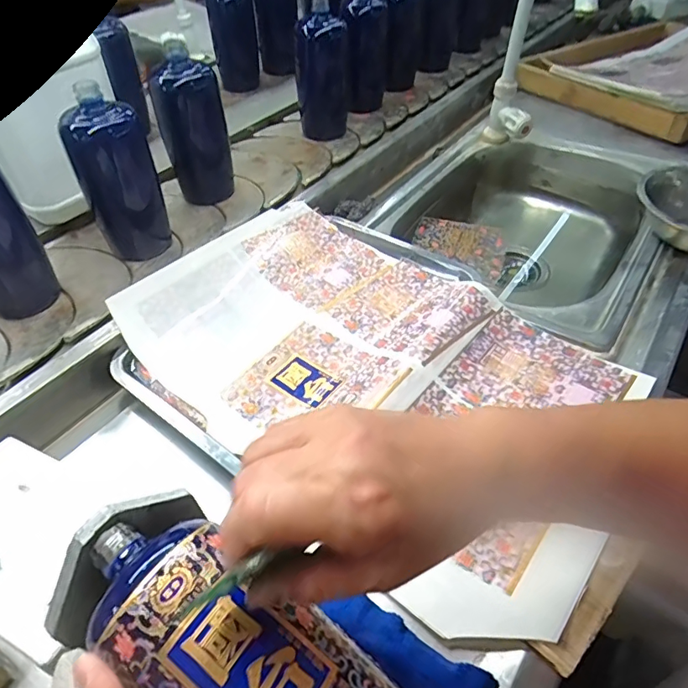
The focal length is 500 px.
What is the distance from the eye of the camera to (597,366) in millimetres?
487

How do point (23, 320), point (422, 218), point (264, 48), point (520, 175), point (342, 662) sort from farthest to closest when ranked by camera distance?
point (264, 48) → point (520, 175) → point (422, 218) → point (23, 320) → point (342, 662)

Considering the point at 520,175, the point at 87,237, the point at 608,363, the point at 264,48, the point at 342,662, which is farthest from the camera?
the point at 264,48

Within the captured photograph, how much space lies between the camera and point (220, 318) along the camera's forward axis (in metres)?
0.548

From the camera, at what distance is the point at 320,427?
0.700 feet

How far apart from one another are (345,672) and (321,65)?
79.8cm

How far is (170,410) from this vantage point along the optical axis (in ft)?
1.478

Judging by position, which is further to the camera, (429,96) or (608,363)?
(429,96)

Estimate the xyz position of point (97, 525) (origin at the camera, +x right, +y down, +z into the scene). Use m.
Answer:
(-0.131, 0.096, 0.263)

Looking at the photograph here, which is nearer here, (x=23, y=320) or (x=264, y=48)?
(x=23, y=320)

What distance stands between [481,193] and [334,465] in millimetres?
819

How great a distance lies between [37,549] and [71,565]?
11.1cm

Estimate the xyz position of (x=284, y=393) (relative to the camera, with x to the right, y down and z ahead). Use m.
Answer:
(-0.058, 0.047, 0.476)

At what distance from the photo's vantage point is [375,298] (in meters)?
0.567

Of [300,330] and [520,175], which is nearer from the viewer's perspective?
[300,330]

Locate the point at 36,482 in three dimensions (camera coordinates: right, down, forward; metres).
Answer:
(-0.238, 0.107, 0.383)

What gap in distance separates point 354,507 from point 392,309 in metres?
0.390

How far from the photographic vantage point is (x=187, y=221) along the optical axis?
67.3cm

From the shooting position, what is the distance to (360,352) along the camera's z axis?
50.7 cm

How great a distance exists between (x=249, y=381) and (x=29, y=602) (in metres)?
0.239

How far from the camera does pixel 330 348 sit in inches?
20.31

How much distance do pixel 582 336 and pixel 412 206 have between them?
13.61 inches

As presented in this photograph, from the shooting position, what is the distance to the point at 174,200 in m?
0.713
